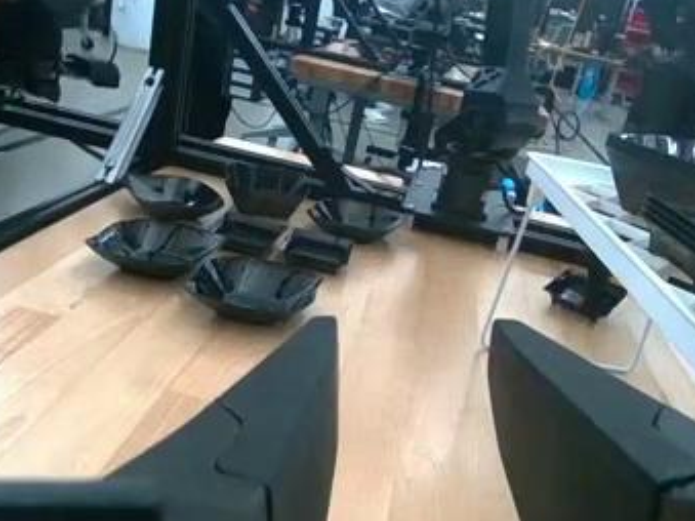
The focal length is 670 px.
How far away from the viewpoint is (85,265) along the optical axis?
0.520 m

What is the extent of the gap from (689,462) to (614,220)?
12.94 inches

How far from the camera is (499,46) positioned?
27.32 inches

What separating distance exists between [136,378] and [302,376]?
13.46 inches

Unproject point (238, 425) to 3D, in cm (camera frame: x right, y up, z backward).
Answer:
(-1.1, -1.7, -7.0)

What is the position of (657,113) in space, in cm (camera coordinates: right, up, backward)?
(26.4, 12.5, -56.5)

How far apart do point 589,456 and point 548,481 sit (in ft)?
0.041

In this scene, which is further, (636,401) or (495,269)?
(495,269)

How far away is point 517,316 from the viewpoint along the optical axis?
584 mm

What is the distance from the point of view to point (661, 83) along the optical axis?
0.560 m

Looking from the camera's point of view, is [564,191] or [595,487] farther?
[564,191]

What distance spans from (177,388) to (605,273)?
431mm

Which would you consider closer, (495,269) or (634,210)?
(634,210)

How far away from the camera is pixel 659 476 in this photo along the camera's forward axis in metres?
0.060

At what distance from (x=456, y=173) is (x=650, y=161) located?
0.371m

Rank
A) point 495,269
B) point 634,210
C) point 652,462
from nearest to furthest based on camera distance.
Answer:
point 652,462 < point 634,210 < point 495,269

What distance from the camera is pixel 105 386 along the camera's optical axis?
1.265ft

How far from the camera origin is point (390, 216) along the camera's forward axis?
0.718 meters

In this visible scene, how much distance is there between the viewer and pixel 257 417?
72 mm

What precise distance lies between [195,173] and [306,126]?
6.58 inches

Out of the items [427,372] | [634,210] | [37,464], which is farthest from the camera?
[427,372]

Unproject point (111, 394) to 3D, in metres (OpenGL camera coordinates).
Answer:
(-0.135, -0.076, -0.379)

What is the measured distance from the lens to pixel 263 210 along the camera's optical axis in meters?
0.707
